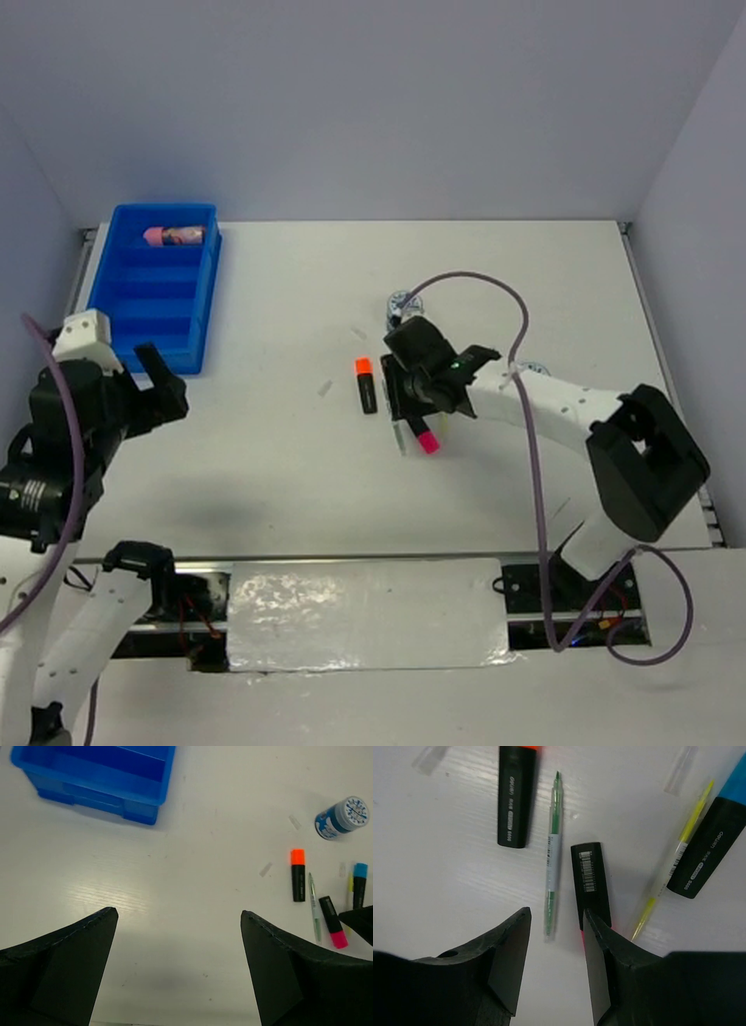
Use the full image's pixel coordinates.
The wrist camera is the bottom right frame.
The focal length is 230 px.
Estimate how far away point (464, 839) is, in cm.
19.9
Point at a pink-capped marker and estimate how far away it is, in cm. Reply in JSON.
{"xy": [589, 877], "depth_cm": 18.2}
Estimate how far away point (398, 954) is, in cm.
24.9
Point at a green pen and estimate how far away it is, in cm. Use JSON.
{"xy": [553, 857], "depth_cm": 19.1}
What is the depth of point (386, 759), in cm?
18.6
